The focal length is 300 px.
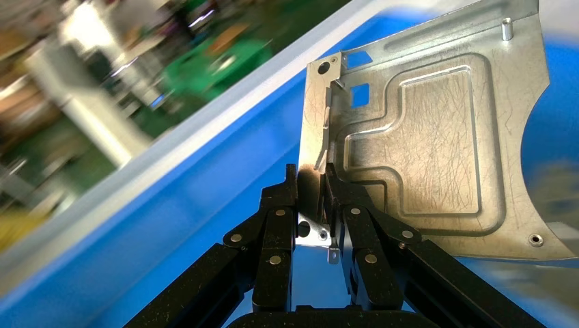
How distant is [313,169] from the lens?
164 mm
